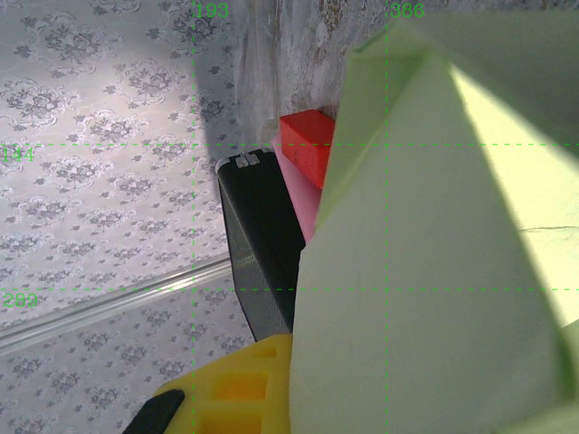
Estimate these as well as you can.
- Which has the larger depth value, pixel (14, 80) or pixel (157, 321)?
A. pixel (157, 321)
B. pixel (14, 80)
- A. pixel (157, 321)
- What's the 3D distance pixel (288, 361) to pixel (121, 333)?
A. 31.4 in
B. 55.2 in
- A. 31.4 in
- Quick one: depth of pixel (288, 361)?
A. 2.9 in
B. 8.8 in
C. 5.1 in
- A. 2.9 in
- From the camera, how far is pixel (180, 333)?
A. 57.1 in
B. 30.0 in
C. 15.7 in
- B. 30.0 in
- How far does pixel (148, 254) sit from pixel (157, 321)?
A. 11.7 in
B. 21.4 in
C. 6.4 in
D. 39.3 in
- C. 6.4 in
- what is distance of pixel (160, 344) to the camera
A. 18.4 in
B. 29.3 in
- B. 29.3 in
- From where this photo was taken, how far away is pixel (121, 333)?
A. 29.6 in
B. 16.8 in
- A. 29.6 in
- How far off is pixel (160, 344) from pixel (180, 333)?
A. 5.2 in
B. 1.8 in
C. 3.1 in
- B. 1.8 in
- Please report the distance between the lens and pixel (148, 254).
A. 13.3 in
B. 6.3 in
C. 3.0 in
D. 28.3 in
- D. 28.3 in
